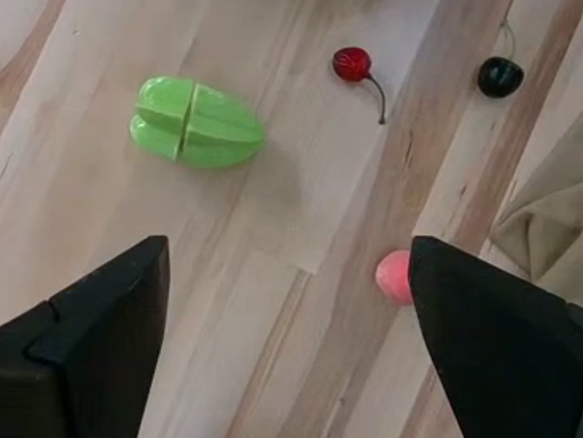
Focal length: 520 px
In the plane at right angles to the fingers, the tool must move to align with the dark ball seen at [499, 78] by 14 cm to the right and 0 cm up.
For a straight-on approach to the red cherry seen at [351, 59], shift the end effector 5 cm to the right and 1 cm up.
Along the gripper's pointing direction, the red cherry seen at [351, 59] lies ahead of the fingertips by 23 cm.
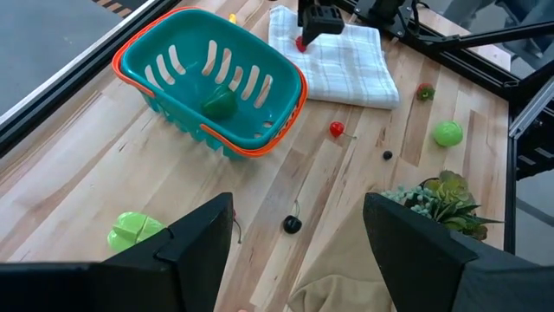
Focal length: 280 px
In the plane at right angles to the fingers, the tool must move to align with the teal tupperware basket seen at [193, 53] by 15 cm to the left and 6 cm up.
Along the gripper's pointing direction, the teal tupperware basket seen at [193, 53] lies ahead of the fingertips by 38 cm.
